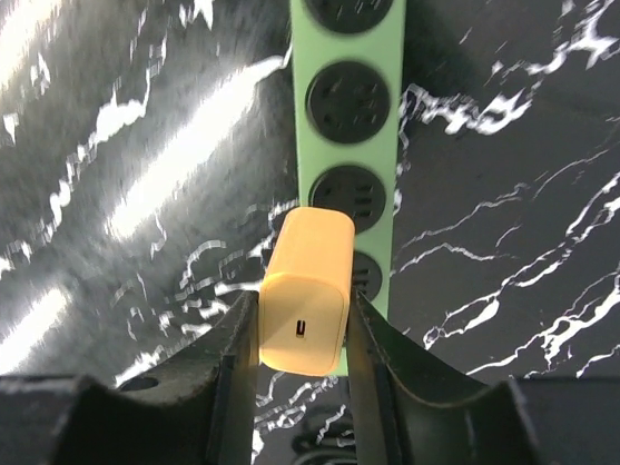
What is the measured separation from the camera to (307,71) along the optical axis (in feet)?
0.605

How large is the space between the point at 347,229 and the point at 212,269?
0.415ft

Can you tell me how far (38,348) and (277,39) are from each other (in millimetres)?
244

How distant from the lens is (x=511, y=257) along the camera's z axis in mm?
259

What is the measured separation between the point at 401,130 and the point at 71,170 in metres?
0.174

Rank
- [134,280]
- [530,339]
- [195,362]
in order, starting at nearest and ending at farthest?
[195,362] → [134,280] → [530,339]

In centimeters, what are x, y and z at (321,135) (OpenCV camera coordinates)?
(0.5, -4.3, 19.4)

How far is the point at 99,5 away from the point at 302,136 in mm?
109

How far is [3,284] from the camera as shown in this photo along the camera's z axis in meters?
0.258

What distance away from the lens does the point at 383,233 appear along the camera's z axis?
0.709 ft

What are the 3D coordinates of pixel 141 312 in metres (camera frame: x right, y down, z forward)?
(-0.104, 0.049, 0.268)

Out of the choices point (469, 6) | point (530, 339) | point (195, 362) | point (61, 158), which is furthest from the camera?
point (530, 339)

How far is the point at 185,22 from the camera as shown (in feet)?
0.659

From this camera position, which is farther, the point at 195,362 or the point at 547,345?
the point at 547,345

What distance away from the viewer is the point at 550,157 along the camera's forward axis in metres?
0.233

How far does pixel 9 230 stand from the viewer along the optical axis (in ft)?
0.796

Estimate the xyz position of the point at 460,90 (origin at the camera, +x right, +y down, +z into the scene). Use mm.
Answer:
(74, -70, 217)

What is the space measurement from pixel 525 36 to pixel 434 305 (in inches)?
6.10

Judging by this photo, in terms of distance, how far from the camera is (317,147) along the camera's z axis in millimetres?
198

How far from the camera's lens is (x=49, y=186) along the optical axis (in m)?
0.232

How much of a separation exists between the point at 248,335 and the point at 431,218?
0.562 feet

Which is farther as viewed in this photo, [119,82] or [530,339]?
[530,339]

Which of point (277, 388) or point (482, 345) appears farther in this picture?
point (482, 345)
